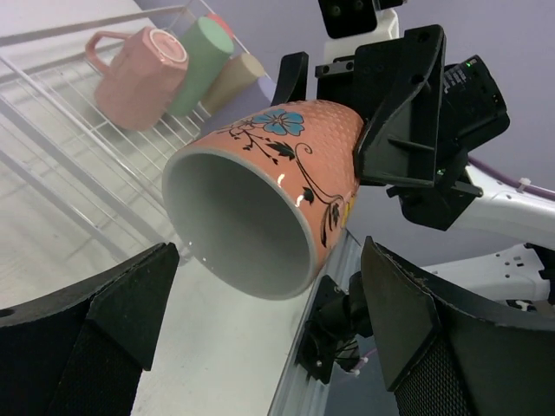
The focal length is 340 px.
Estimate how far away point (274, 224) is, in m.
0.189
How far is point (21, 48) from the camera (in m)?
0.432
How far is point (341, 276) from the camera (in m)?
0.723
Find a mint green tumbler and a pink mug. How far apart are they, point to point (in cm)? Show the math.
Mint green tumbler: pixel (206, 42), depth ≈ 43.8 cm
Pink mug: pixel (143, 78), depth ≈ 38.2 cm
Offset across the image ≈ 9.1 cm
Depth offset = 43.8 − 38.2 = 5.6 cm
Distance = √(offset across the image² + depth offset²) = √(9.1² + 5.6²) = 10.7 cm
